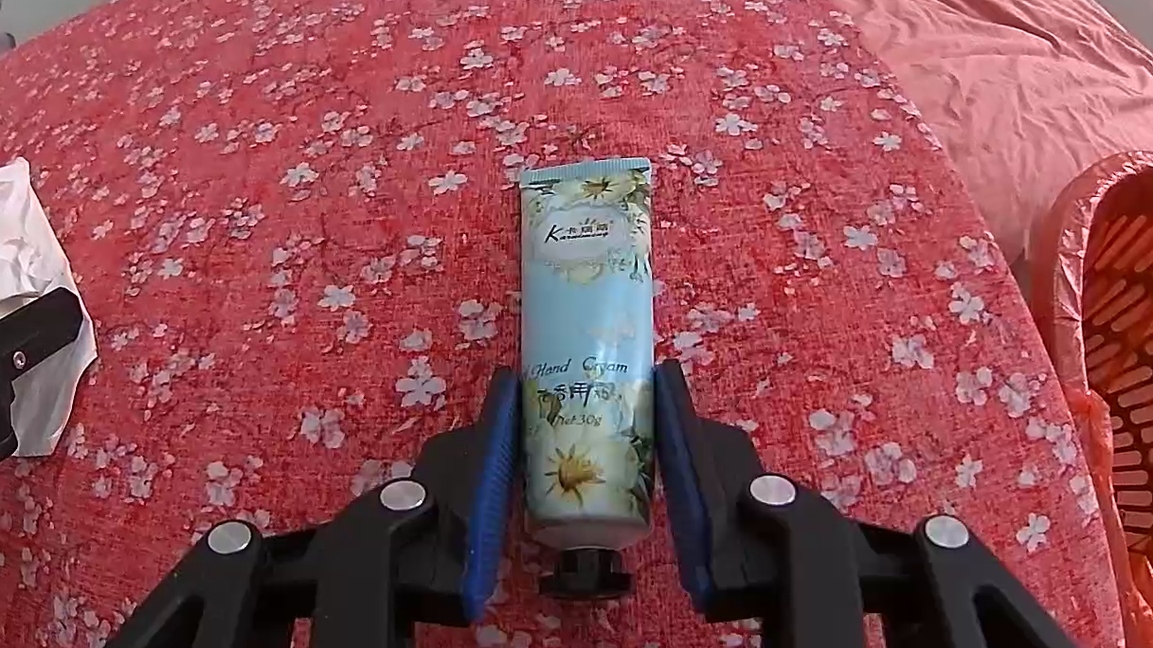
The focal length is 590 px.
the hand cream tube @ (x=587, y=215) - width (cm) = 2.5
